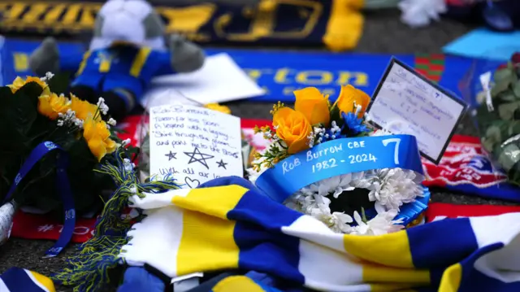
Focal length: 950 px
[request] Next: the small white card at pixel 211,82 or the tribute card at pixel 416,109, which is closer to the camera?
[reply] The tribute card.
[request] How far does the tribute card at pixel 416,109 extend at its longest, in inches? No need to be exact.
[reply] 5in.
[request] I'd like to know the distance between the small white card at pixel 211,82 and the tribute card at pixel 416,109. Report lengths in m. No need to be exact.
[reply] 0.57m.
